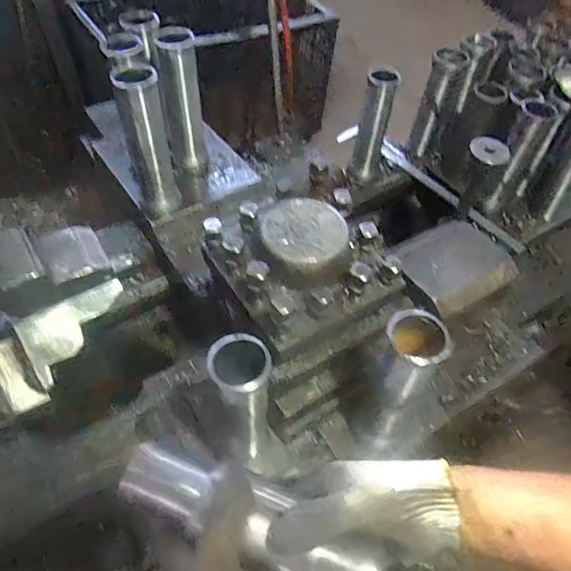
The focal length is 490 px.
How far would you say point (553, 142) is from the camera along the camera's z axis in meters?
0.78

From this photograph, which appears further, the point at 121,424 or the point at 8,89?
the point at 8,89

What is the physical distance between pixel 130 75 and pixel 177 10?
1607 mm

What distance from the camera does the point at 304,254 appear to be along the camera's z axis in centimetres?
44.1

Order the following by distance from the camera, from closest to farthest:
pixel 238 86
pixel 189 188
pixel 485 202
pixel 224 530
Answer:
pixel 224 530 < pixel 189 188 < pixel 485 202 < pixel 238 86

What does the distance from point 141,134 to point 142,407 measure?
0.33 meters

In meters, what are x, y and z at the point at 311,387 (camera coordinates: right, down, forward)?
(0.027, 0.106, 0.513)

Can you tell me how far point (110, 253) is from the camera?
706 mm

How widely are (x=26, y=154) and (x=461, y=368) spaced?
6.823 ft

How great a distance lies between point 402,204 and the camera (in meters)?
1.07

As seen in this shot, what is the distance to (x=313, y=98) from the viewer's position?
6.411 feet

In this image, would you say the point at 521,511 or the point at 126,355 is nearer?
the point at 521,511

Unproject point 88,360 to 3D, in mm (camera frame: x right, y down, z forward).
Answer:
(-370, 141, 918)

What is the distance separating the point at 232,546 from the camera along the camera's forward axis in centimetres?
31.8

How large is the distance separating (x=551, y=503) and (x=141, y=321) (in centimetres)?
58.0

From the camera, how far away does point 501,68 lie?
0.83 m

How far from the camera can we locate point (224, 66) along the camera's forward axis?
1678mm

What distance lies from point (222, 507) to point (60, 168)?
6.914 feet

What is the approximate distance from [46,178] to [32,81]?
389 mm

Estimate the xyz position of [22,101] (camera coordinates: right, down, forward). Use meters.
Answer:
(-1.080, -0.756, 2.014)

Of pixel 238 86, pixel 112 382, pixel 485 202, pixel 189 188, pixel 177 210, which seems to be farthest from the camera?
pixel 238 86

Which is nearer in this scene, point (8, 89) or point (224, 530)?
point (224, 530)

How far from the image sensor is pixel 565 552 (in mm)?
330
